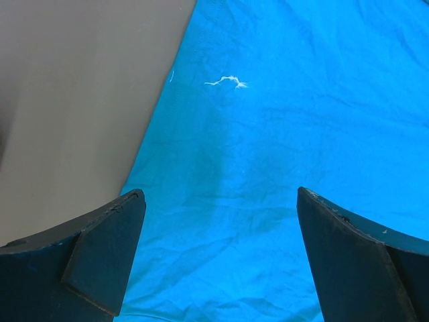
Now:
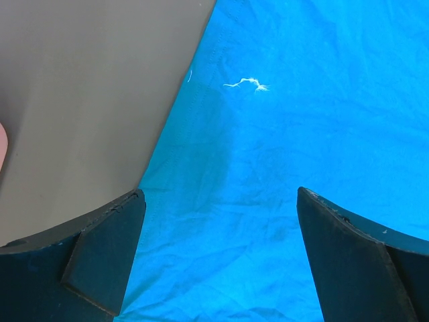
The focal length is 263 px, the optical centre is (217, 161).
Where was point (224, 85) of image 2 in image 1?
[205, 83]
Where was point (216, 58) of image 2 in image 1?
[197, 58]
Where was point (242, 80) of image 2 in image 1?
[222, 78]
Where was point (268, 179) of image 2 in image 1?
[251, 172]
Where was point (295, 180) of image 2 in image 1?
[279, 172]
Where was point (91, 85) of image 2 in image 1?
[78, 88]
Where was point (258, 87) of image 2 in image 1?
[238, 84]
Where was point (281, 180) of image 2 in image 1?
[264, 173]
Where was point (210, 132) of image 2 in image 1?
[194, 129]
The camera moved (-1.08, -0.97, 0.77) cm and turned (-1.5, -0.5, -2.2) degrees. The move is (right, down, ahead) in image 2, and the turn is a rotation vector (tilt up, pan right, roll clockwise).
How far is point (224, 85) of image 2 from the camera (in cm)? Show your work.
Same point in image 1: (205, 83)
Lens distortion: small
Corrected for the turn = (205, 83) rotated by (1.5, 0.5, 2.2) degrees = (210, 75)
Shift in x = 210 - 224 = -14 px
Pixels from centre = 210 - 217 = -7 px
Depth = (focal length * move right - pixels from centre * move ahead) / shift = (263 * (-1.08) - (-7) * 0.77) / (-14) = (-284.04 - (-5.39)) / (-14) = -278.65 / (-14) = 19.9 cm
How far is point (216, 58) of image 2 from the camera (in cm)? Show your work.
Same point in image 1: (197, 58)
Lens distortion: small
Corrected for the turn = (197, 58) rotated by (1.5, 0.5, 2.2) degrees = (203, 49)
Shift in x = 203 - 216 = -13 px
Pixels from centre = 203 - 217 = -14 px
Depth = (focal length * move right - pixels from centre * move ahead) / shift = (263 * (-1.08) - (-14) * 0.77) / (-13) = (-284.04 - (-10.78)) / (-13) = -273.26 / (-13) = 21.0 cm
